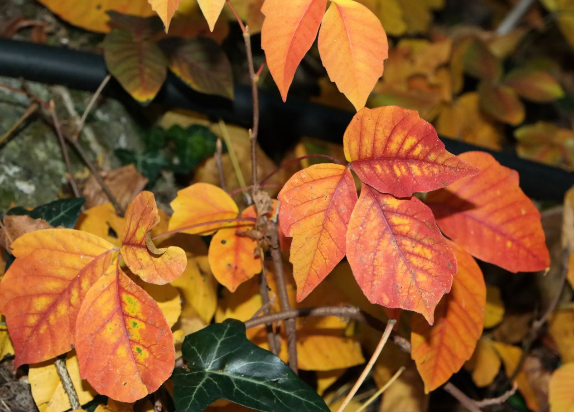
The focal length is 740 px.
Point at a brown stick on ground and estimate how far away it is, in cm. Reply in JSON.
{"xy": [67, 383], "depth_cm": 34.9}
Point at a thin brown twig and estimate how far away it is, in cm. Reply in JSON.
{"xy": [255, 106], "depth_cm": 34.1}
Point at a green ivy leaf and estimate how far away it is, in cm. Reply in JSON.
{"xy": [50, 215], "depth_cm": 37.9}
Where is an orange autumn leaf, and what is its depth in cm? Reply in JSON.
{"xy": [451, 325], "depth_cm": 35.6}
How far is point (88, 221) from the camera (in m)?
0.41
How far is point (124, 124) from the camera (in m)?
0.50
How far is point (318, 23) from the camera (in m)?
0.31
